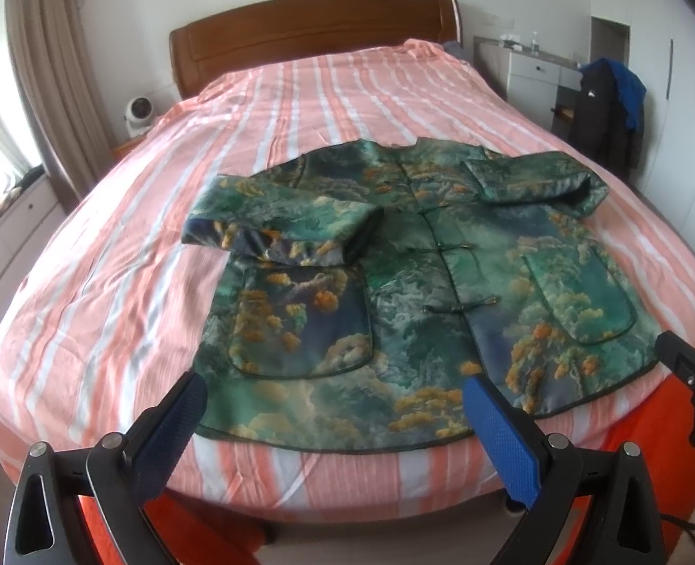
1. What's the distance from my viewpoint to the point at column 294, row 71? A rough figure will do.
119 centimeters
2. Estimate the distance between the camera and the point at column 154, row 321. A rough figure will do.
31 centimeters
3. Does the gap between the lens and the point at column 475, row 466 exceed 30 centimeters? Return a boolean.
false
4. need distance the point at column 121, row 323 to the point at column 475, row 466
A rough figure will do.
42 centimeters
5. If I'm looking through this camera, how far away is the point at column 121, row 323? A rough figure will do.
31 centimeters
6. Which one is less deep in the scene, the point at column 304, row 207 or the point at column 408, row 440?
the point at column 408, row 440
